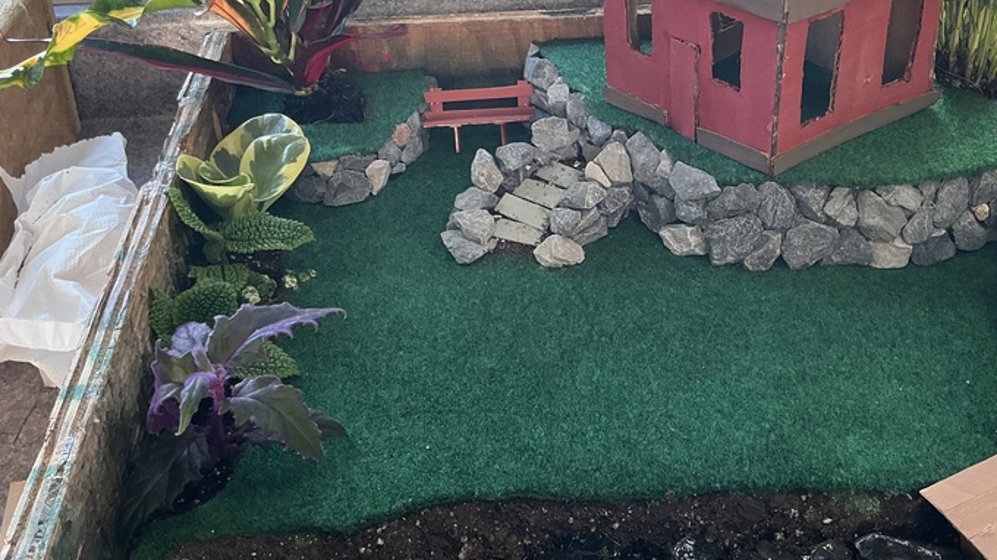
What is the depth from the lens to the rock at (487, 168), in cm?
128.7
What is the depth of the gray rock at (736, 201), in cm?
107.0
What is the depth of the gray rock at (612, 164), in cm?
110.9
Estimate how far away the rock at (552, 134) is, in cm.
129.2
